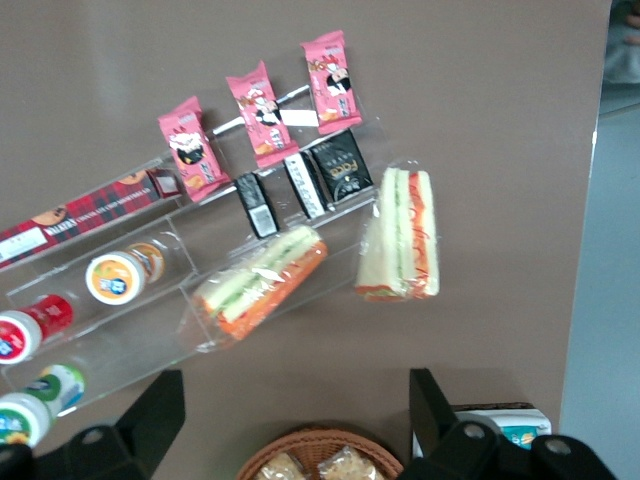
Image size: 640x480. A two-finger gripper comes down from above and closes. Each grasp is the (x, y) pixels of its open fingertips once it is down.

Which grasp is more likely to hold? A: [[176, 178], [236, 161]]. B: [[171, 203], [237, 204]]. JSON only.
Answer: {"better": "A", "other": "slips"}

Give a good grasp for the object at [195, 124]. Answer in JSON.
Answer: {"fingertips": [[166, 162], [227, 140]]}

